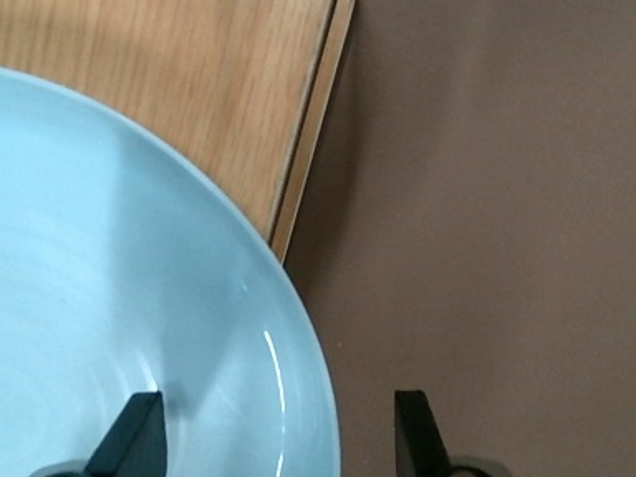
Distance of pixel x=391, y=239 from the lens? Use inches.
About 12.6 in

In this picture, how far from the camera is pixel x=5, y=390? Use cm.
About 17.2 cm

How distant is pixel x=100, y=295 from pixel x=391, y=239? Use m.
About 0.182 m

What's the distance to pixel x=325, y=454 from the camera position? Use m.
About 0.154 m

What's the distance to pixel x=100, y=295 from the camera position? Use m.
About 0.163 m

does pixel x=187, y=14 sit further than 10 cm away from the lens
Yes

